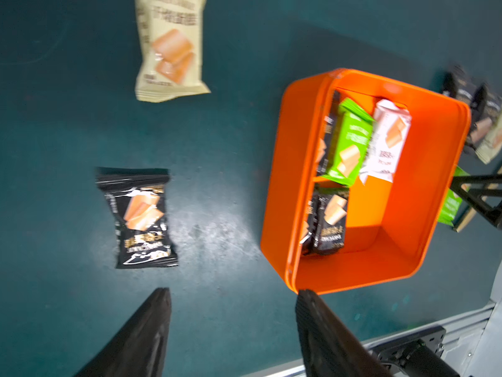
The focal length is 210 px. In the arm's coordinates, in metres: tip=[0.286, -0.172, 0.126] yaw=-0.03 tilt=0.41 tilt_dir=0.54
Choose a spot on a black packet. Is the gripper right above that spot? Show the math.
Black packet: at (142, 218)
Spot straight below the gripper: (194, 211)
Offset right in the image ≈ -0.043 m
Offset up in the image ≈ 0.006 m (measured in the arm's xy plane; from this camera angle, the point appears below the landing spot)
Image right, in the arm's axes = (cos(yaw), sin(yaw)) = (cos(-0.03), sin(-0.03)) = (1.000, -0.030)
Image up, in the arm's axes = (-sin(yaw), cos(yaw)) = (0.030, 1.000)
Move = offset right × image right + offset up × image up = -0.043 × (1.000, -0.030) + 0.006 × (0.030, 1.000) = (-0.043, 0.007) m
New position = tip + move = (0.286, -0.172) + (-0.043, 0.007) = (0.243, -0.165) m
Distance to move = √((-0.043)² + 0.007²) = 0.044 m
Lined up (within 0.02 m)? 0.044 ≥ 0.02, so no
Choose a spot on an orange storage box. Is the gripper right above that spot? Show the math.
Orange storage box: at (282, 182)
Spot straight below the gripper: (194, 211)
Offset right in the image ≈ 0.077 m
Offset up in the image ≈ 0.026 m
Image right, in the arm's axes = (cos(yaw), sin(yaw)) = (cos(-0.03), sin(-0.03)) = (1.000, -0.030)
Image up, in the arm's axes = (-sin(yaw), cos(yaw)) = (0.030, 1.000)
Move = offset right × image right + offset up × image up = 0.077 × (1.000, -0.030) + 0.026 × (0.030, 1.000) = (0.078, 0.024) m
New position = tip + move = (0.286, -0.172) + (0.078, 0.024) = (0.364, -0.148) m
Distance to move = √(0.078² + 0.024²) = 0.082 m
Lined up (within 0.02 m)? 0.082 ≥ 0.02, so no
